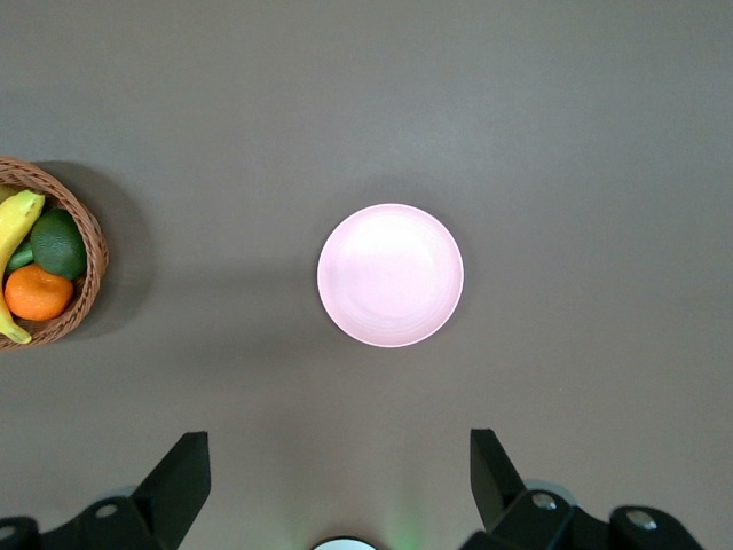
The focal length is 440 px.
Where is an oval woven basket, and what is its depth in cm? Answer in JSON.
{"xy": [21, 174], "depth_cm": 53.6}
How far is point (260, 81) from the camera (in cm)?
57.6
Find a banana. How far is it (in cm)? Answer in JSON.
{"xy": [21, 209], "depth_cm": 52.7}
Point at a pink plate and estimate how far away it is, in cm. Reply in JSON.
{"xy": [391, 266], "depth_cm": 60.9}
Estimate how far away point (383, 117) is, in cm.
58.3
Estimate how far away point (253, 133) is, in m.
0.588
